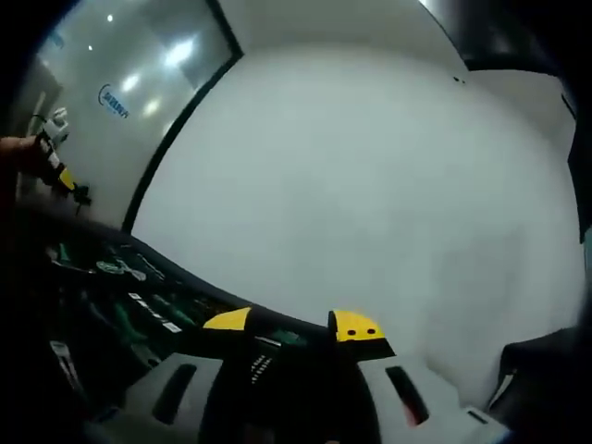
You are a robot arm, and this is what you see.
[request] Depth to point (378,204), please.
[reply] ~60.5 cm
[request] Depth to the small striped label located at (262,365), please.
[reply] ~17.1 cm
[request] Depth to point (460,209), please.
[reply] ~52.5 cm
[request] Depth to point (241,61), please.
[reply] ~111.4 cm
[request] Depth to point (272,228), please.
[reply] ~65.8 cm
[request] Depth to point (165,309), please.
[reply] ~20.9 cm
